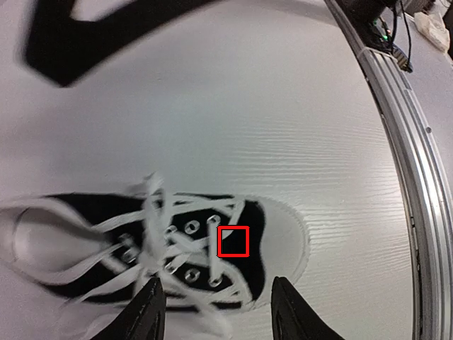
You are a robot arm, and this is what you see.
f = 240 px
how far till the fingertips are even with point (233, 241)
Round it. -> 6 cm.
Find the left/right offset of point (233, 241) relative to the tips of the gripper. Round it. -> 1 cm right.
